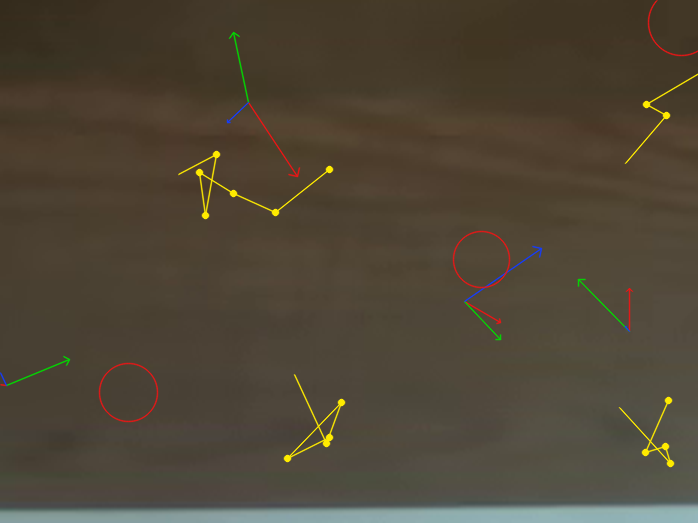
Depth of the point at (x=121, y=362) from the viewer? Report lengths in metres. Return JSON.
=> {"value_m": 0.452}
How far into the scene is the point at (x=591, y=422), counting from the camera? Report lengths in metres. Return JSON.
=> {"value_m": 0.557}
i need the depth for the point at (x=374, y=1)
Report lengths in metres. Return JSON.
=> {"value_m": 0.307}
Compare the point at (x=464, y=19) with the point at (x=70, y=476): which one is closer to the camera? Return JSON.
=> {"value": "point at (x=464, y=19)"}
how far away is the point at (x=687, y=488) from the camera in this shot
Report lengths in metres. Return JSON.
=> {"value_m": 0.653}
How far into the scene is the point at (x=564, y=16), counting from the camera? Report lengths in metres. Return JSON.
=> {"value_m": 0.321}
